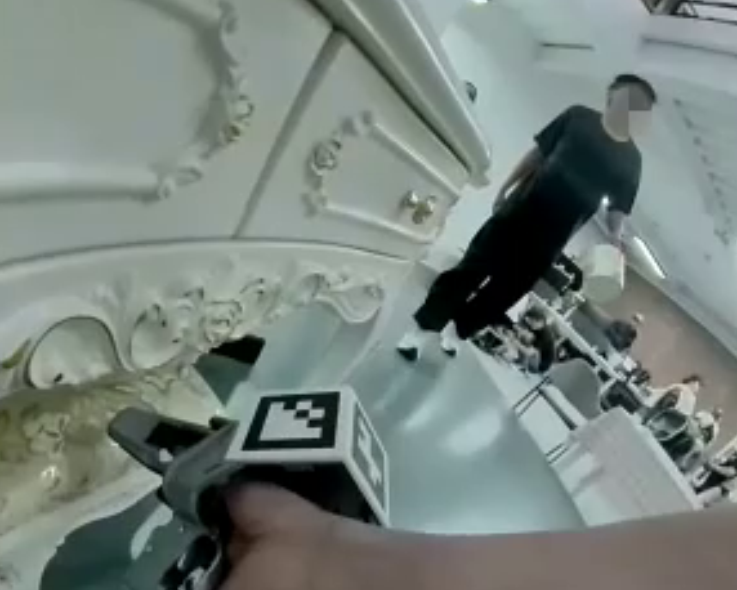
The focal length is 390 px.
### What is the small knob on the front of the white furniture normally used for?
It is normally used for pulling a drawer or door open.

### Which has the larger distance to the camera, the point @ (x=42, y=457) or the spot at pixel (x=472, y=217)? Use a full sentence.
Out of the point @ (x=42, y=457) and the spot at pixel (x=472, y=217), the one further from the camera is the spot at pixel (x=472, y=217).

### Pick the farther one: the spot at pixel (x=640, y=449) or the spot at pixel (x=449, y=459). Use a full sentence.
Out of the spot at pixel (x=640, y=449) and the spot at pixel (x=449, y=459), the one further from the camera is the spot at pixel (x=640, y=449).

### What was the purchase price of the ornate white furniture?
The photo cannot show that.

### At what distance from the camera does the spot at pixel (x=516, y=526) appear? Use a full sentence.
From the lens, the spot at pixel (x=516, y=526) is about 130 cm away.

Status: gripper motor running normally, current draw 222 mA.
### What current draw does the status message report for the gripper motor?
222 mA

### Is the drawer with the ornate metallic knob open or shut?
It is shut.

